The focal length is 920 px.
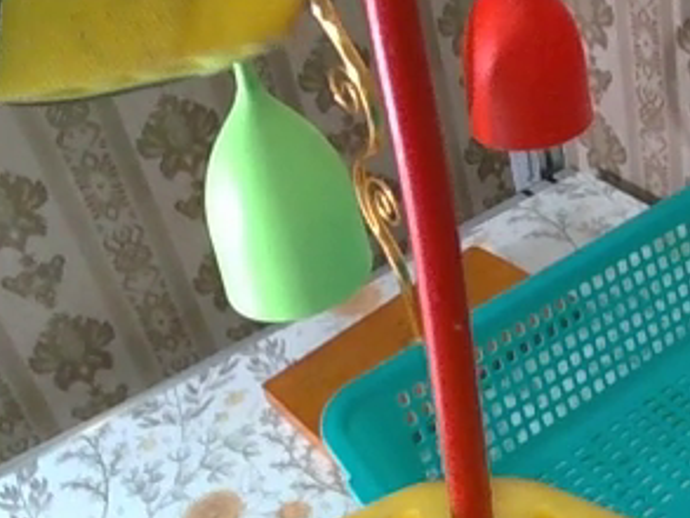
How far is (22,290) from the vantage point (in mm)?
748

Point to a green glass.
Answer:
[279, 208]

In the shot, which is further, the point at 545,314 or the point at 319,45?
the point at 319,45

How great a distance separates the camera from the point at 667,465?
55.3 centimetres

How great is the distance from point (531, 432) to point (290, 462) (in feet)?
0.549

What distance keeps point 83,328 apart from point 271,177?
1.257 feet

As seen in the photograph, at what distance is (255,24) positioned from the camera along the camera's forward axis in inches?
6.39

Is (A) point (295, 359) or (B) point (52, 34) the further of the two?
(A) point (295, 359)

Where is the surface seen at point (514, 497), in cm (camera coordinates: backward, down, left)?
(-8.7, 2.2, -1.6)

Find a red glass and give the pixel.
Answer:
(523, 50)

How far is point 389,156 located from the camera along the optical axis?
0.848 meters

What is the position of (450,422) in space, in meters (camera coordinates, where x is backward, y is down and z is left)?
(-0.071, 0.012, -0.008)

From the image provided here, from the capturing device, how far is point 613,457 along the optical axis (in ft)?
1.862

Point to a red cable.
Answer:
(413, 208)

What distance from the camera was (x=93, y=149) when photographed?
723 mm

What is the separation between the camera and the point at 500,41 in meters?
0.537

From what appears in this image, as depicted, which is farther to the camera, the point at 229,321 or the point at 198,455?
the point at 229,321

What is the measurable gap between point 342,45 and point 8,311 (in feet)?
1.217

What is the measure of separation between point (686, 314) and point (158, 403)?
0.398 meters

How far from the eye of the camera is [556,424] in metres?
0.592
